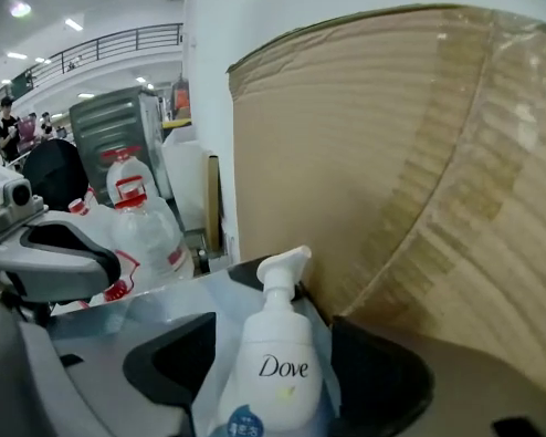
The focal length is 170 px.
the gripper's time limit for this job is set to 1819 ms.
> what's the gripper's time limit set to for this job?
1819 ms
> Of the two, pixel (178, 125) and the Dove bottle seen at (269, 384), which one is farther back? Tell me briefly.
Farther: pixel (178, 125)
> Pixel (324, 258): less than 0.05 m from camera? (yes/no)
No
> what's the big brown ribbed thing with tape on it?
it's a piece of cardboard, likely from a box.
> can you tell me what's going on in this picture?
a white dove pump bottle sits between two black gripper fingers, with a big piece of taped cardboard on the right and clear plastic jugs with red tops and handles in the background on the left.
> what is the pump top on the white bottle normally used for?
you press it down to dispense the soap or other liquid inside.
